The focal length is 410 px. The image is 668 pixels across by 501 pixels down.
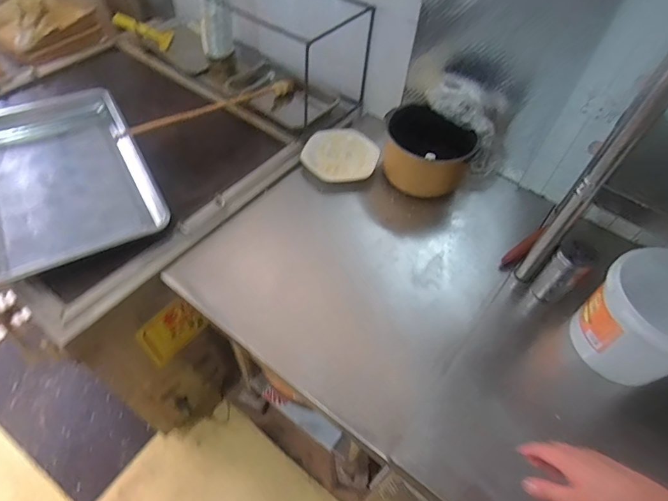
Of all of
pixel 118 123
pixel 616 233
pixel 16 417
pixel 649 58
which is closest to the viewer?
pixel 649 58

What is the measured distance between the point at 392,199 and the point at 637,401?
2.344 ft

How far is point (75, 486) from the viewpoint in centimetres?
136.7

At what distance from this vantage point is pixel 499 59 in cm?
94.2

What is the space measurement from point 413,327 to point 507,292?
0.221m

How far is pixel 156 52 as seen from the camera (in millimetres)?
1333

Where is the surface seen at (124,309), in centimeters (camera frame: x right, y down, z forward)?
(-53.0, 15.2, 102.9)

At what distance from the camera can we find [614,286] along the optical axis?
0.717 metres

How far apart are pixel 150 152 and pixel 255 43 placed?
49.9 cm

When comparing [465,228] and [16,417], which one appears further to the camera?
[16,417]

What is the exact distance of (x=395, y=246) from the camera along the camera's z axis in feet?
3.194

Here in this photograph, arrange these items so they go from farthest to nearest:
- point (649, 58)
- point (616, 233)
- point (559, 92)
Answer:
point (616, 233)
point (559, 92)
point (649, 58)

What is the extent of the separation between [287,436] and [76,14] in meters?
1.608

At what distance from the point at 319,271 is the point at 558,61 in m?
0.652

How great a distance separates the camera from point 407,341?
2.836ft

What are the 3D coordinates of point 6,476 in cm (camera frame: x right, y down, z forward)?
(-116.3, 80.4, 140.4)

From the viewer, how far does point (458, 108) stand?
1001 mm

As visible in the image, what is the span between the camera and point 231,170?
112.8 cm

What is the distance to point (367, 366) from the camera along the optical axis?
874mm

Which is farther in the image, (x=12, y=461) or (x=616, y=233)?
(x=12, y=461)

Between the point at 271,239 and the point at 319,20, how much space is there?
1.993 feet

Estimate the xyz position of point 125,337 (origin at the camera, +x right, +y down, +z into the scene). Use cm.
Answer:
(-53.7, 22.8, 104.6)

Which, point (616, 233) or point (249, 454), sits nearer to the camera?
point (616, 233)
